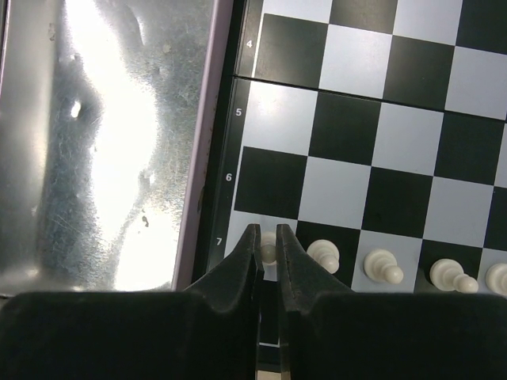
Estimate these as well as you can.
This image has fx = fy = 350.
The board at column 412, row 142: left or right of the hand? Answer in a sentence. The side of the gripper that the board is on is the right.
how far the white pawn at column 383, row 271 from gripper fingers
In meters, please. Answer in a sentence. The straight-line distance between the gripper tips and the white pawn at column 383, row 271 is 0.054m.
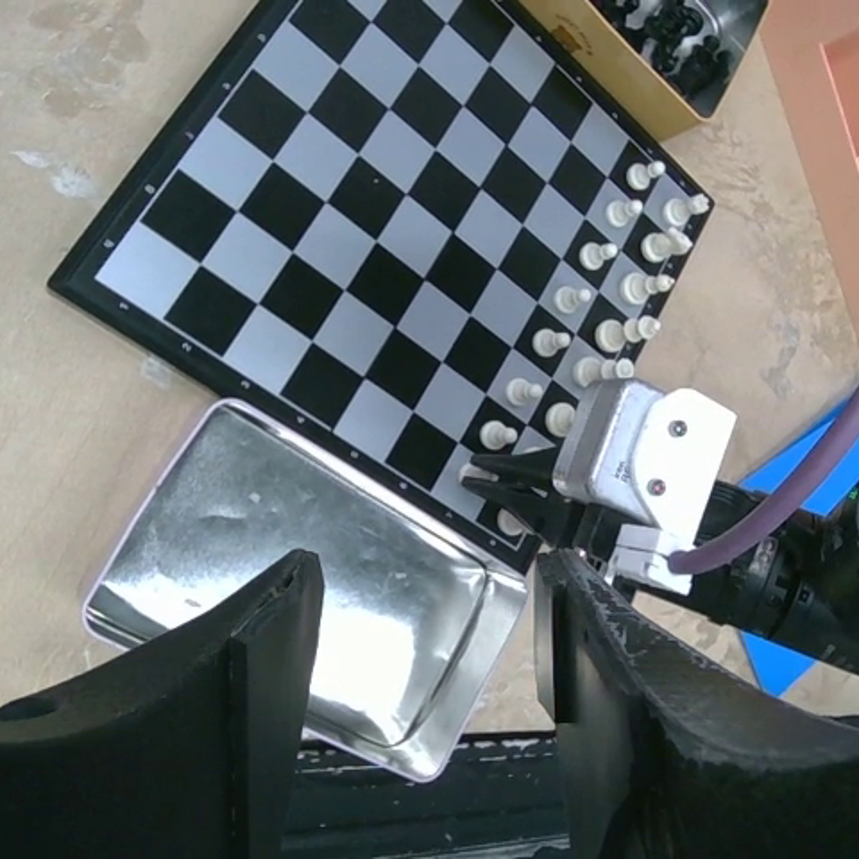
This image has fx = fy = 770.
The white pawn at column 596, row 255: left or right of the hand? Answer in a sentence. The side of the gripper that the white pawn at column 596, row 255 is on is the right.
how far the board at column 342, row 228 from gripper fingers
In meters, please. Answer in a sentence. The straight-line distance between the gripper tips and the board is 0.280m.
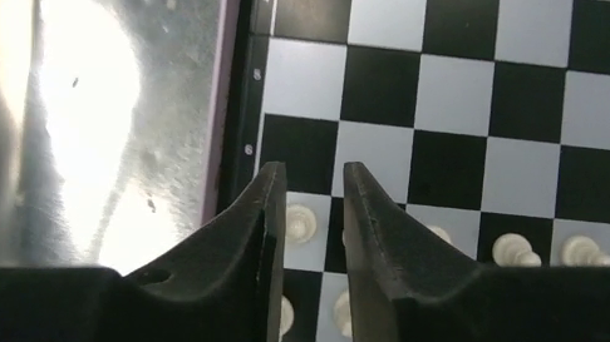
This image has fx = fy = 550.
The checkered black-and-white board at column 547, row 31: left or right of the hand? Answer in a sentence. The side of the gripper that the checkered black-and-white board is on is the right.
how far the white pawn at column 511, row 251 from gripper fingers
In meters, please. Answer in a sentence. The straight-line distance between the gripper tips and the white pawn at column 511, row 251 is 0.116m.
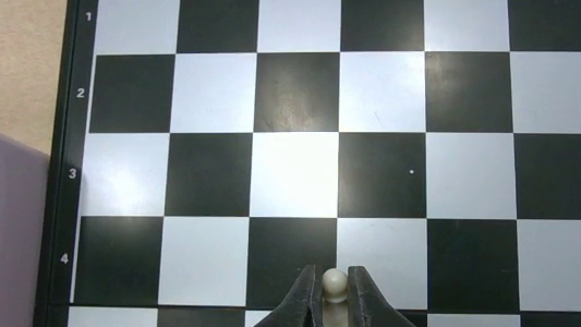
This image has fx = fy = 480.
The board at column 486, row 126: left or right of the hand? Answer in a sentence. The side of the gripper that the board is on is the right.
